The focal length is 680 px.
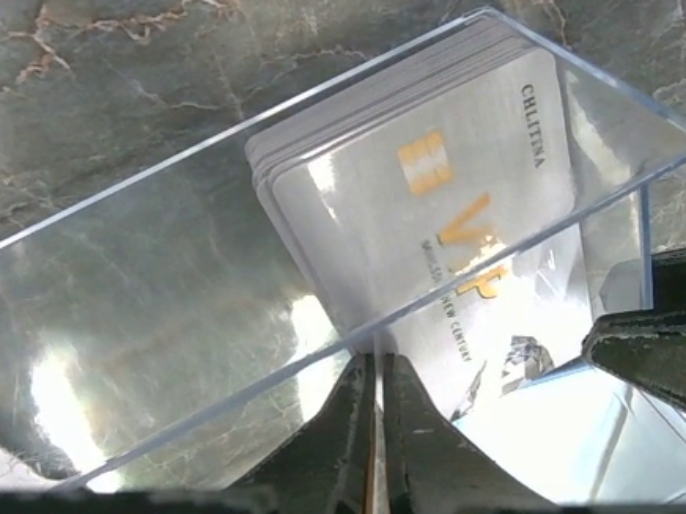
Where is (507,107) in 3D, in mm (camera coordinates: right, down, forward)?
(30, -27, 122)

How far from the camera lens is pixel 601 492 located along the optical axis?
240 mm

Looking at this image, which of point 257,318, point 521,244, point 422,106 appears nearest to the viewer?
point 422,106

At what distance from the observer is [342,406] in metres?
0.110

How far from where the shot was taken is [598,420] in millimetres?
219

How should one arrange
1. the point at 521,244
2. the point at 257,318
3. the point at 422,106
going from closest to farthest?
the point at 422,106
the point at 521,244
the point at 257,318

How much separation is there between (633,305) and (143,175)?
10.2cm

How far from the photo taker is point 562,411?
0.211 metres

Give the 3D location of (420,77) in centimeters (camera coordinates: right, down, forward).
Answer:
(1.4, -3.2, 12.3)

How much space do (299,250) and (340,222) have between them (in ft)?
0.033

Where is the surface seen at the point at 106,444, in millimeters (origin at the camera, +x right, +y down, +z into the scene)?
(-57, 45, 167)

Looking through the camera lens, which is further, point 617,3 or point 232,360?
point 232,360

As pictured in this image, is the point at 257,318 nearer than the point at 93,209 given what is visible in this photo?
No

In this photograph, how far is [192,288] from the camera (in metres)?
0.149

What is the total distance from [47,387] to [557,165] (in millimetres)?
118

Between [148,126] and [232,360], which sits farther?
[232,360]

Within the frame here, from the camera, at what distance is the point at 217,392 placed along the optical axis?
0.169 m

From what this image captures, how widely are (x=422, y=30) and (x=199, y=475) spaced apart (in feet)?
0.418

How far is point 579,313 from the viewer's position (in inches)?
6.10

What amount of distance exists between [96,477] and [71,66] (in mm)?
104

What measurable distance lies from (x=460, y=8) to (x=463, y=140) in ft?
0.090

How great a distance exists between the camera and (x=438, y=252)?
0.134 metres

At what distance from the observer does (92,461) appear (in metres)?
0.169
